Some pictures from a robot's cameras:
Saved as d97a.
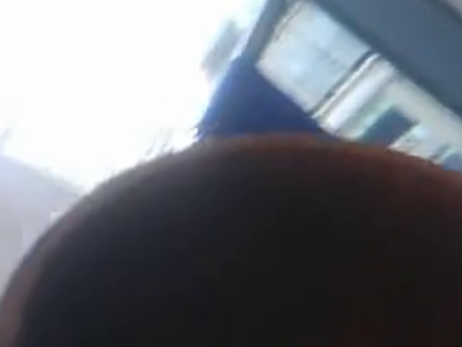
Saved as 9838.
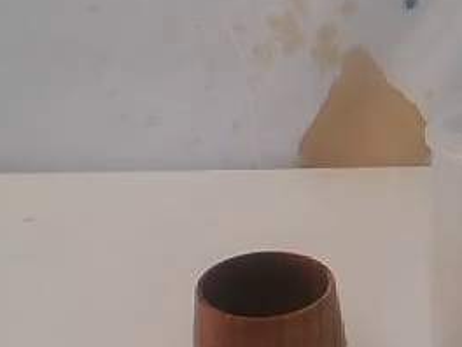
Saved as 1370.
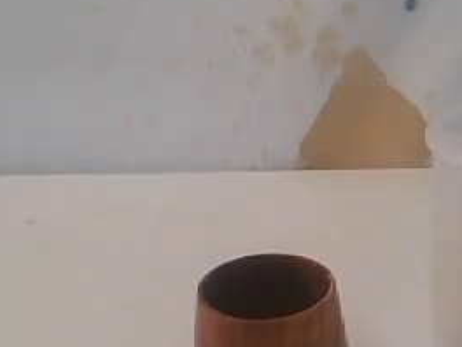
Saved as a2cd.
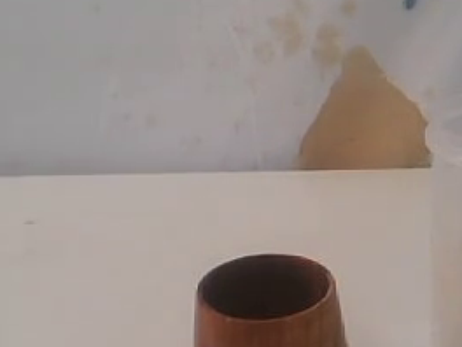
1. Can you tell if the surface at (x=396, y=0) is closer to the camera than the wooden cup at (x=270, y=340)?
No
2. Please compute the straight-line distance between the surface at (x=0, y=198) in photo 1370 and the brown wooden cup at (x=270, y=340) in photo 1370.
43 cm
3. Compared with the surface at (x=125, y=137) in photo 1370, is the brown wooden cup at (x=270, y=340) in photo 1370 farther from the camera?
No
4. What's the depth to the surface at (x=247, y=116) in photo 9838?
77 cm
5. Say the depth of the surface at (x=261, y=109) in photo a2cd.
77 cm
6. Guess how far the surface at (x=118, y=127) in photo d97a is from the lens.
238 cm
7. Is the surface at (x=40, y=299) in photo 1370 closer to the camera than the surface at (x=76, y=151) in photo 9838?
Yes
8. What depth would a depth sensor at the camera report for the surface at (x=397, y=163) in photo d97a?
12 cm
